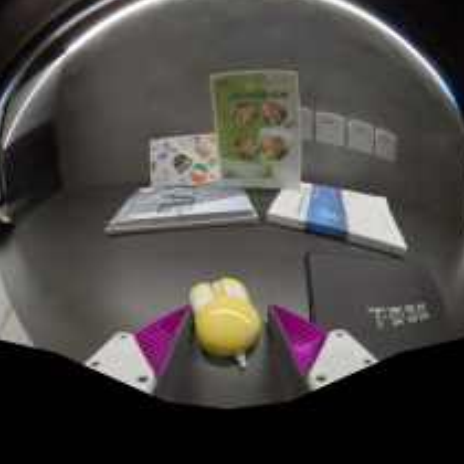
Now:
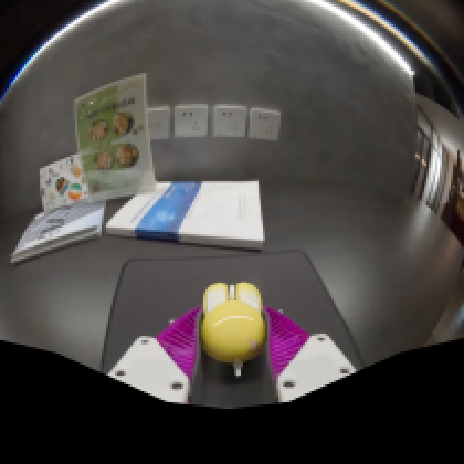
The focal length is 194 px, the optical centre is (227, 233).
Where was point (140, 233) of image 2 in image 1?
[309, 226]
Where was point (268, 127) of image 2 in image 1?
[388, 148]
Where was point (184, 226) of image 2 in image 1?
[351, 226]
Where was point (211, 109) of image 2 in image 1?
[347, 122]
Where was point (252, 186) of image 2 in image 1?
[382, 201]
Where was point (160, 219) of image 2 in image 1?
[326, 216]
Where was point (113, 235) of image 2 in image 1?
[274, 223]
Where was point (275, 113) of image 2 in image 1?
[392, 137]
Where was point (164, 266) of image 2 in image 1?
[344, 260]
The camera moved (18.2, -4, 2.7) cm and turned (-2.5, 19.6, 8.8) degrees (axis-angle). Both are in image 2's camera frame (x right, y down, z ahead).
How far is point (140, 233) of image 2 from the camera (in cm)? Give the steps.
In image 1: (309, 226)
Lens distortion: too large to triangulate
Depth ≈ 32.4 cm
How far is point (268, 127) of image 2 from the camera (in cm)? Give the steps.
In image 1: (388, 148)
Lens distortion: too large to triangulate
Depth ≈ 48.9 cm
